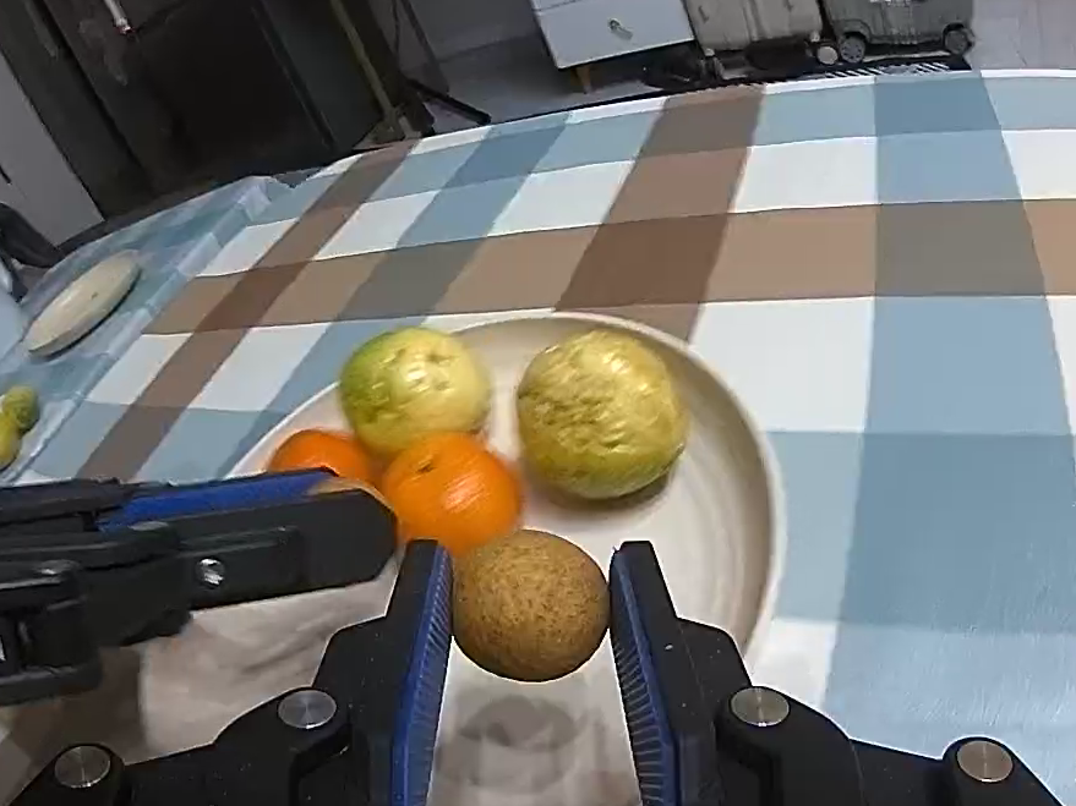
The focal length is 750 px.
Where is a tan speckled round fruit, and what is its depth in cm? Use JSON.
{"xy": [530, 620], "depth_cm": 11.4}
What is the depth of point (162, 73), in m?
2.025
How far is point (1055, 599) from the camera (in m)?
0.145
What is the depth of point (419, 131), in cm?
202.6
